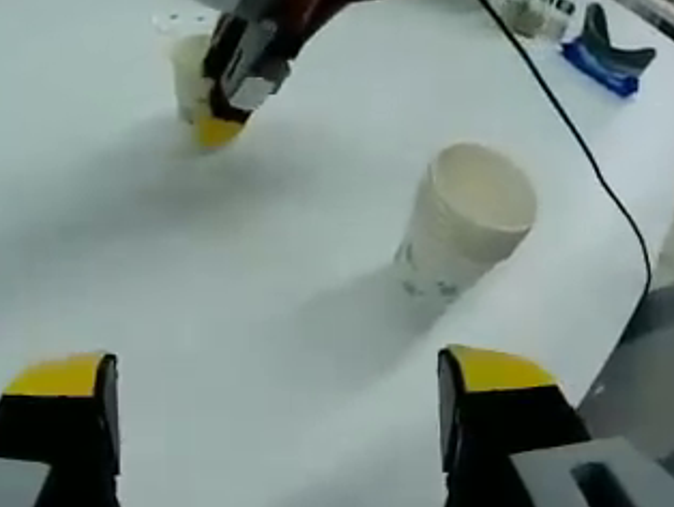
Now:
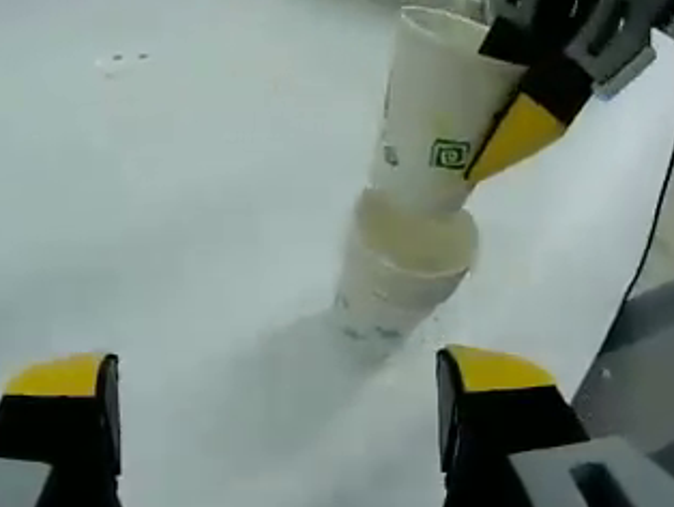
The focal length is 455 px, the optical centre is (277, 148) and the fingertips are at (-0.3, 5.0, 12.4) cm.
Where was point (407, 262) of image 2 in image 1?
[476, 212]
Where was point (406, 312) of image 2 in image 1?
[472, 264]
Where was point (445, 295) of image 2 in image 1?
[507, 252]
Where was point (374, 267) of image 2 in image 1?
[444, 215]
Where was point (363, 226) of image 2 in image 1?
[436, 172]
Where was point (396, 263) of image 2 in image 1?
[466, 211]
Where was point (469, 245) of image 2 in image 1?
[531, 207]
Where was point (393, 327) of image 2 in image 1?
[454, 283]
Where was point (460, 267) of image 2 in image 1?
[523, 225]
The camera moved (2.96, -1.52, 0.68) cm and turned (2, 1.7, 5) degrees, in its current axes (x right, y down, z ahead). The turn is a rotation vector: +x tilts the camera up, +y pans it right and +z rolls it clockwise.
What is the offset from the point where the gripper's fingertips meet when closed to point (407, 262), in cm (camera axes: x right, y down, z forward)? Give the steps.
In image 1: (476, 212)
Lens distortion: too large to triangulate
Depth by eye: about 22.9 cm
Right of the camera: about 6.9 cm
Down from the camera: about 6.0 cm
Offset = (right, down, depth) - fingertips = (6.9, 6.0, 22.9) - (-0.3, 5.0, 12.4) = (7.2, 1.0, 10.5) cm
Would the fingertips close on that exact spot? no
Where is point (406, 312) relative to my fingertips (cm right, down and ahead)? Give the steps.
In image 1: (472, 264)
Lens distortion: too large to triangulate
Depth by eye: about 24.7 cm
Right of the camera: about 7.6 cm
Down from the camera: about 9.6 cm
Offset = (right, down, depth) - fingertips = (7.6, 9.6, 24.7) - (-0.3, 5.0, 12.4) = (7.9, 4.6, 12.3) cm
Would the fingertips close on that exact spot? no
